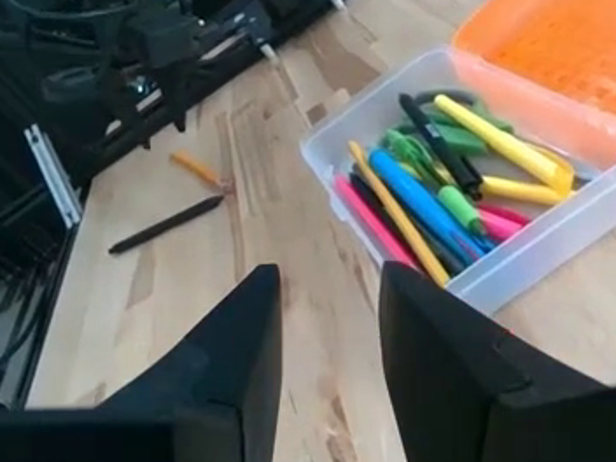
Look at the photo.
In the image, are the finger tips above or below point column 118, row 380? above
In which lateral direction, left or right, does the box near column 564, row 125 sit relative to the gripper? right
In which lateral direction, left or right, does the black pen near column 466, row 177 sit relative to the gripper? right
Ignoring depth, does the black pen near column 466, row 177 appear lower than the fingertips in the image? no
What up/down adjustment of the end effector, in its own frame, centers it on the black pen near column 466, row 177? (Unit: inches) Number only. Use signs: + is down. 2.1
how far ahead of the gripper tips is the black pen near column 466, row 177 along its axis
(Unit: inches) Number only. 8.3
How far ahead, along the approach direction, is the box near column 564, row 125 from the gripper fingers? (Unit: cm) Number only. 20.2
